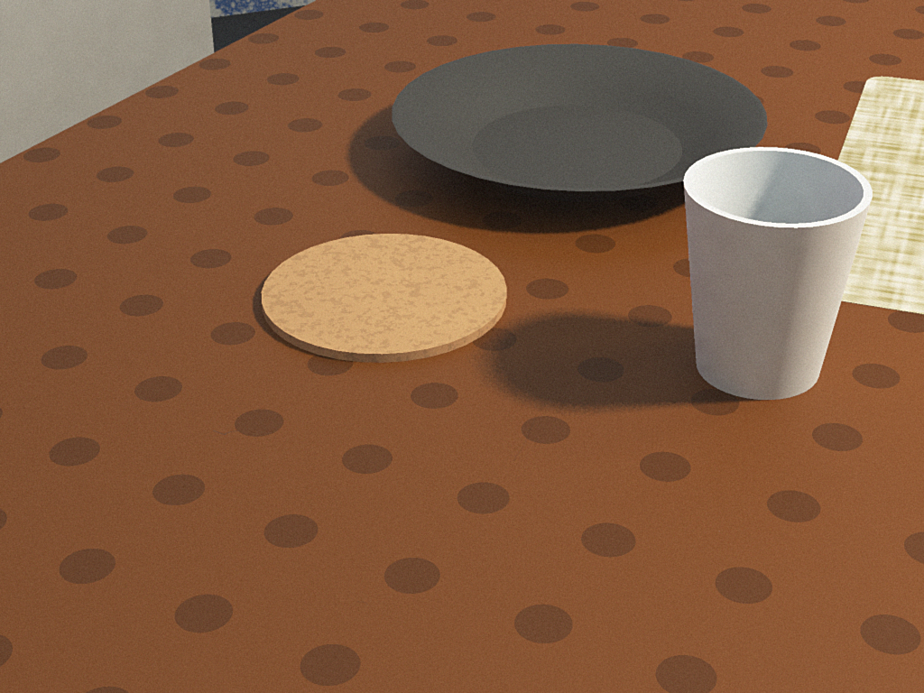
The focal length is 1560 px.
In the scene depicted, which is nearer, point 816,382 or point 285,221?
point 816,382

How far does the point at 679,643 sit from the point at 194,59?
5.084 ft

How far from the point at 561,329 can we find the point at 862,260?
0.15 meters

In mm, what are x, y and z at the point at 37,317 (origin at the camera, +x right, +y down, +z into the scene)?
(-176, -12, 646)

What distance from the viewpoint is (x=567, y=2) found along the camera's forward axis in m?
0.98

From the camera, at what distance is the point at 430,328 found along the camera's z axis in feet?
2.06

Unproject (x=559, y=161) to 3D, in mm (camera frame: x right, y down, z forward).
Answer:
(48, -91, 766)

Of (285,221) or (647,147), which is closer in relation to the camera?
(285,221)

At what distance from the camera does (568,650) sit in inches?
18.61

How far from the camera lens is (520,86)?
831 mm

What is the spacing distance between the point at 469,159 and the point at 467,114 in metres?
0.05

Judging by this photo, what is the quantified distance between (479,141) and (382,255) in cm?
13.0

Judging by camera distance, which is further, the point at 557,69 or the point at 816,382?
the point at 557,69

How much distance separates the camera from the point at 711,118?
0.79m

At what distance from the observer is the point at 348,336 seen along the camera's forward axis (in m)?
0.62

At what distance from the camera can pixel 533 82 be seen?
834mm

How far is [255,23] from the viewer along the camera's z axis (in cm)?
292.1
